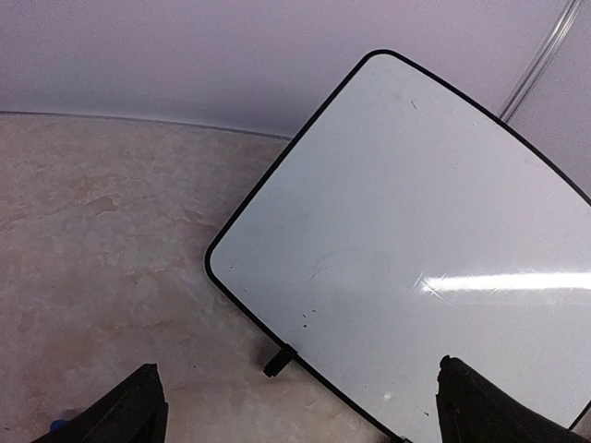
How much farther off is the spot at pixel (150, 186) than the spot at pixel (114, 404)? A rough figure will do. 320 mm
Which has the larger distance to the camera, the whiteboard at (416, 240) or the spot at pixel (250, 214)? The spot at pixel (250, 214)
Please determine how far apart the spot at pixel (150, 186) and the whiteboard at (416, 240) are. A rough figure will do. 318 mm
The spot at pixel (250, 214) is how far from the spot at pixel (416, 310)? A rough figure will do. 180 mm
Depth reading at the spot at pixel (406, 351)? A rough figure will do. 264 mm
